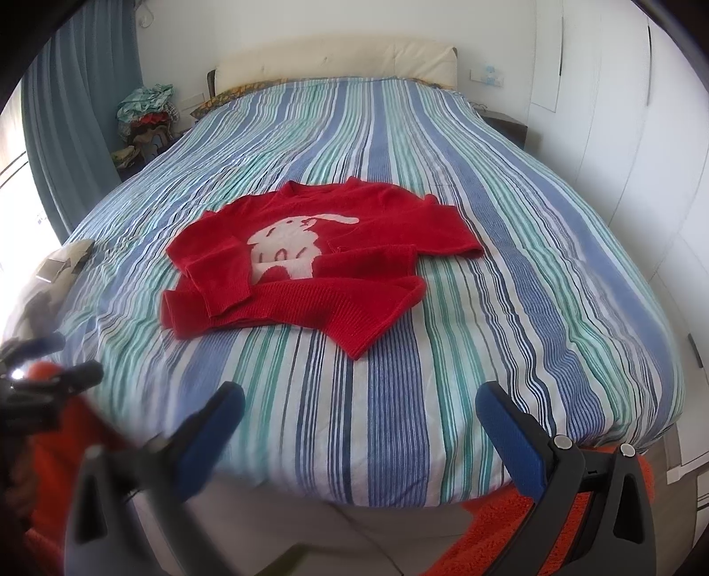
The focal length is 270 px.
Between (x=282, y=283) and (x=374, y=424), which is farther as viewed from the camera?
(x=282, y=283)

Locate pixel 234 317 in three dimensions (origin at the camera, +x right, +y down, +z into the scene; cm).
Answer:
(-14.8, 1.8, 30.5)

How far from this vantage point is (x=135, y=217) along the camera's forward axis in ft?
1.85

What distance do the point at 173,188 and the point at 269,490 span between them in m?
0.84

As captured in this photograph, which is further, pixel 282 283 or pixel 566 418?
pixel 282 283

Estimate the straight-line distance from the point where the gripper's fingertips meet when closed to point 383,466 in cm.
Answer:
12.4

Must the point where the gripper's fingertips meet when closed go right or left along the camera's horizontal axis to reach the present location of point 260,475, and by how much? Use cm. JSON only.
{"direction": "left", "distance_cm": 8.9}

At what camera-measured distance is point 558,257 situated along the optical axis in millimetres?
358

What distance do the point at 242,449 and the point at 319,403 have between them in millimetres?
89

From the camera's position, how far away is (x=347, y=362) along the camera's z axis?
0.27m

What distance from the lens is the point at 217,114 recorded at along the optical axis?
46.35 inches

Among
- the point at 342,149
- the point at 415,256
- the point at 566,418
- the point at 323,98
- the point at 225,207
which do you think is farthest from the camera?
the point at 323,98

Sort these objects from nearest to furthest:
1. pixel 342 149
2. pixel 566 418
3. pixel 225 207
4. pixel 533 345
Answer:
pixel 566 418
pixel 533 345
pixel 225 207
pixel 342 149

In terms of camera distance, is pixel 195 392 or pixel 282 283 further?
pixel 282 283

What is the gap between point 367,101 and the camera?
3.718 ft

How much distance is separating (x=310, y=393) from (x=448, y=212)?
347 mm

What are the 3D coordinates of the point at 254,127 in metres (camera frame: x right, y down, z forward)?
(-0.521, -0.874, 1.099)

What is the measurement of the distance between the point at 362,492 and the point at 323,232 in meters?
0.35

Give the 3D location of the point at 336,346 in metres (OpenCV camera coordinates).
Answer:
(-0.023, 0.046, 0.282)

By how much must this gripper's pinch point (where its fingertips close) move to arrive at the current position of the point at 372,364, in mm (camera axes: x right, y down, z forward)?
(13, 26, 137)

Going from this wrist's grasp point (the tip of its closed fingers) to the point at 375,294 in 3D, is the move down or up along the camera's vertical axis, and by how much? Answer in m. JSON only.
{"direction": "up", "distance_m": 0.044}

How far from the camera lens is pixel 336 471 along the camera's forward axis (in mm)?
201

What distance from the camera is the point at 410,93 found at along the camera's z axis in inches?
45.25

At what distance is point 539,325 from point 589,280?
16.4cm

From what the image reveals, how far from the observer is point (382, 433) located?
21.9 centimetres

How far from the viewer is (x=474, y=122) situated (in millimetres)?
969

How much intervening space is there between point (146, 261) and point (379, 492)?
1.749 feet
